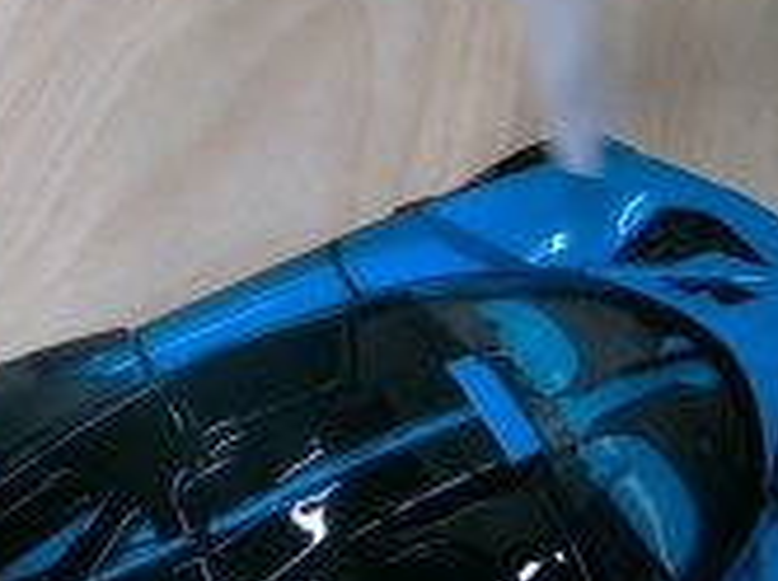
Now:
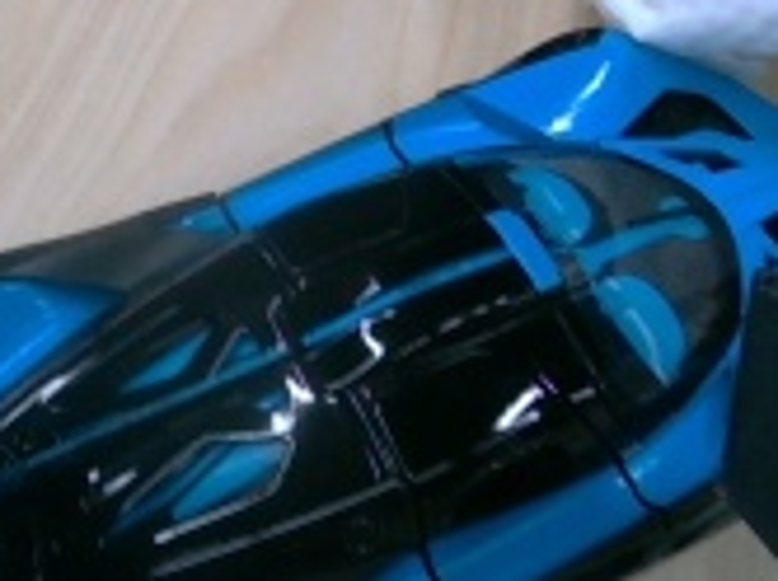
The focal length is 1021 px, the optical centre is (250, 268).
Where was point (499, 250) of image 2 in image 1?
[461, 409]
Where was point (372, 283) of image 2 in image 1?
[304, 451]
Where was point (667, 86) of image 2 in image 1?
[664, 203]
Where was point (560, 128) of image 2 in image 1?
[539, 252]
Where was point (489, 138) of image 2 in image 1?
[456, 263]
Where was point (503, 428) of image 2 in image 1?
out of view
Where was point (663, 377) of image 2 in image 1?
[671, 566]
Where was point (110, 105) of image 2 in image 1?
[25, 205]
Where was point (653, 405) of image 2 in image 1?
out of view
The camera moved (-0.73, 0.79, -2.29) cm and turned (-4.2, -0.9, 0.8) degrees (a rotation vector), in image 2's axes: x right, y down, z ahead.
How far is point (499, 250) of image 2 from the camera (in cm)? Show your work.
Same point in image 1: (461, 409)
Lens distortion: small
Without the rotation = (461, 409) rotated by (4.2, 0.9, -0.8) degrees = (478, 331)
Shift in y = 331 - 250 = 81 px
Pixels from centre = 331 - 268 = 63 px
Depth = (focal length * move down - pixels from centre * move ahead) / shift = (1021 * 0.79 - 63 * (-2.29)) / 81 = (806.59 - (-144.27)) / 81 = 950.86 / 81 = 11.7 cm
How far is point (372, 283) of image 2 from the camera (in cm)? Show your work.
Same point in image 1: (304, 451)
Lens distortion: small
Without the rotation = (304, 451) rotated by (4.2, 0.9, -0.8) degrees = (321, 374)
Shift in y = 374 - 283 = 91 px
Pixels from centre = 374 - 268 = 106 px
Depth = (focal length * move down - pixels from centre * move ahead) / shift = (1021 * 0.79 - 106 * (-2.29)) / 91 = (806.59 - (-242.74)) / 91 = 1049.33 / 91 = 11.5 cm
